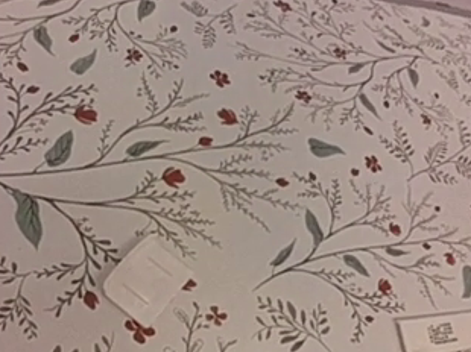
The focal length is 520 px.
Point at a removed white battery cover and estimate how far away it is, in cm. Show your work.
Location: (143, 282)
Endpoints: (123, 260), (169, 299)
Size in the image = sqrt((169 - 123)^2 + (299 - 260)^2) = 60 px
Real size: about 3.5 cm
Depth = focal length * real size / size in the image = 520 * 3.5 / 60 = 30.3 cm
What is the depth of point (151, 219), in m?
0.316
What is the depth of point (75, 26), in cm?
39.1
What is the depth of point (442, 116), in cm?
49.1
